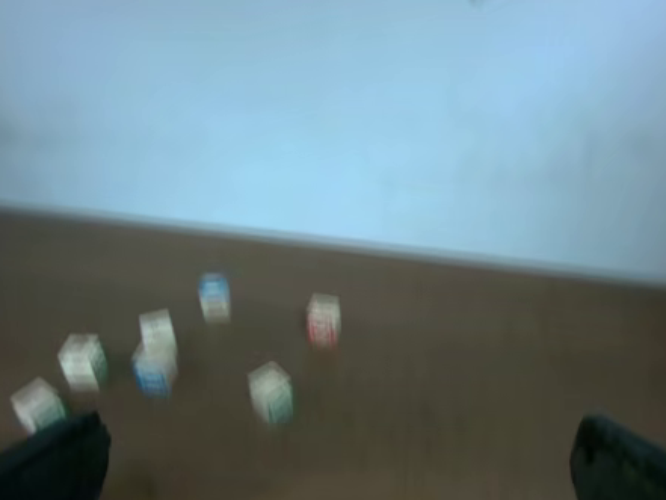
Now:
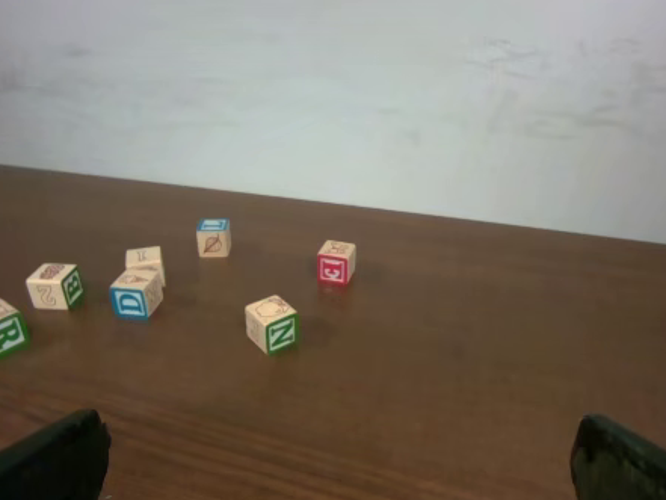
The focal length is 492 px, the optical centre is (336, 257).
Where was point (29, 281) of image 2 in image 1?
[61, 359]
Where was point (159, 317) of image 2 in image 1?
[176, 390]
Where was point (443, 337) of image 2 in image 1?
[413, 398]
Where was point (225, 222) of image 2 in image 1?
[223, 281]
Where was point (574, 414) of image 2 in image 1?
[514, 471]
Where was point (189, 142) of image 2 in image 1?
[183, 190]
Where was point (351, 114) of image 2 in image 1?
[331, 169]
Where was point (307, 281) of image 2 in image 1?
[298, 339]
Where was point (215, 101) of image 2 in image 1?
[205, 157]
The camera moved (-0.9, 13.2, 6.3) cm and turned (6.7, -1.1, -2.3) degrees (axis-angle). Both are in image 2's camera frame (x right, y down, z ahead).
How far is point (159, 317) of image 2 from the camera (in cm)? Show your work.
In image 1: (176, 390)
Lens distortion: small
Without the rotation = (176, 390) rotated by (-6.7, 1.1, 2.3) degrees = (174, 446)
Shift in y = 446 - 317 = 129 px
Pixels from centre = 446 - 257 = 189 px
Depth = (focal length × move down - pixels from centre × move ahead) / shift = (492 × 13.2 - 189 × 6.3) / 129 = (6494.4 - 1190.7) / 129 = 5303.7 / 129 = 41.1 cm
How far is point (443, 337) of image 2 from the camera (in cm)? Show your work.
In image 1: (413, 398)
Lens distortion: small
Without the rotation = (413, 398) rotated by (-6.7, 1.1, 2.3) degrees = (419, 467)
Shift in y = 467 - 337 = 130 px
Pixels from centre = 467 - 257 = 210 px
Depth = (focal length × move down - pixels from centre × move ahead) / shift = (492 × 13.2 - 210 × 6.3) / 130 = (6494.4 - 1323) / 130 = 5171.4 / 130 = 39.8 cm
